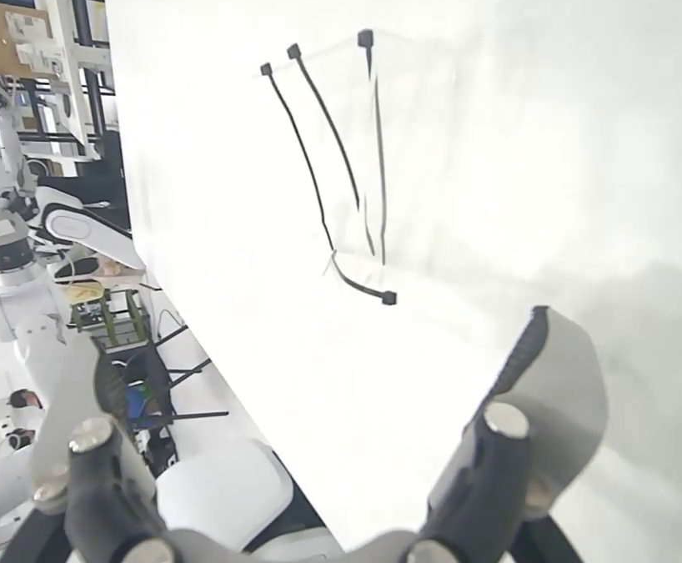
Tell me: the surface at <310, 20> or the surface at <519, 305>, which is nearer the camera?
The surface at <519, 305>
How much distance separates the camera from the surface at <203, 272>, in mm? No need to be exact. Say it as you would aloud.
Four hundred sixty-seven millimetres
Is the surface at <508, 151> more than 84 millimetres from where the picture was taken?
Yep
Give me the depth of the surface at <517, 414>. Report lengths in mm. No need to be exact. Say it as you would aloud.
Seventy-seven millimetres
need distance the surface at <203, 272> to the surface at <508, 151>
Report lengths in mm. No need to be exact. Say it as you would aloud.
Four hundred eight millimetres
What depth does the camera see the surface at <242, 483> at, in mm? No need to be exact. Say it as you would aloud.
Five hundred nineteen millimetres
